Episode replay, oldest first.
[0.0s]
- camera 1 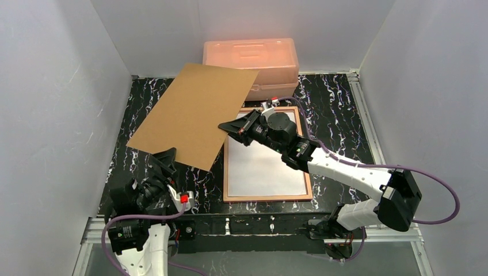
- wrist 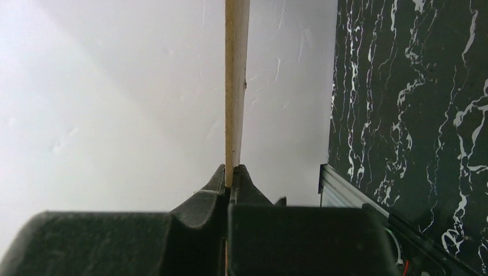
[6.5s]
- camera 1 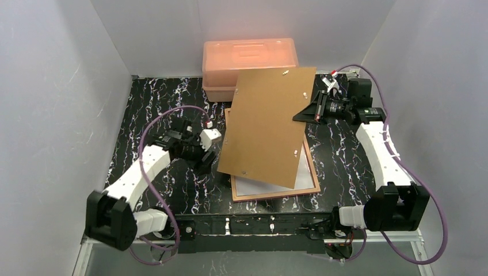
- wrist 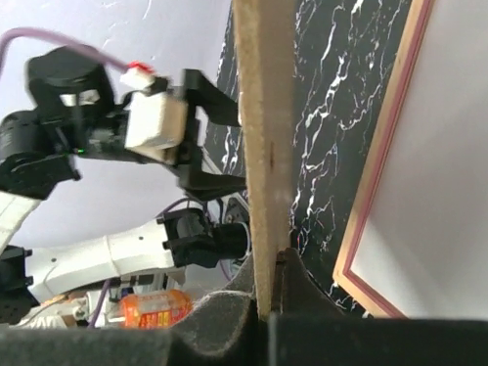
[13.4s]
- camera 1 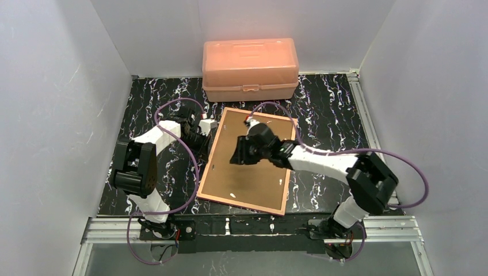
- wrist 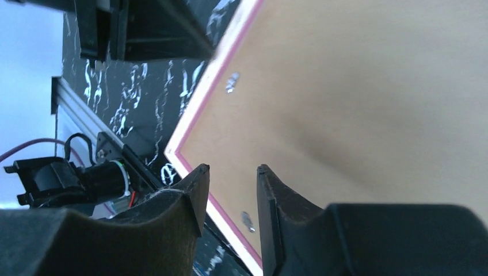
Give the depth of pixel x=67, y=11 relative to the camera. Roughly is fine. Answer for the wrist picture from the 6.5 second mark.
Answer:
759 mm
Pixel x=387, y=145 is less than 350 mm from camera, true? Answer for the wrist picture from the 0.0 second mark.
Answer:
Nope
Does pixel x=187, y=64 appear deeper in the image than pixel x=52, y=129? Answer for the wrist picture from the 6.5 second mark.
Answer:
Yep
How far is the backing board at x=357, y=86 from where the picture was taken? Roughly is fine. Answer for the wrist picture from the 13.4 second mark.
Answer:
187 mm
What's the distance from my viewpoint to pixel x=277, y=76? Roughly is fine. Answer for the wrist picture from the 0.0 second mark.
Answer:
645 mm
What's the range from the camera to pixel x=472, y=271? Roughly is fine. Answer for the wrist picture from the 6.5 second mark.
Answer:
353 mm
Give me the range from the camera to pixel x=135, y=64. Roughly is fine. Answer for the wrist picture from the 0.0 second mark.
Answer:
599 mm
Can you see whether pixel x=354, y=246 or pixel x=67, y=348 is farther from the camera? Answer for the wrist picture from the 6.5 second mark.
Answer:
Pixel x=354, y=246
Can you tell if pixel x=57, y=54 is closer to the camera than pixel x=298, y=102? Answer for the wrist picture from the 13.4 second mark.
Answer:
Nope
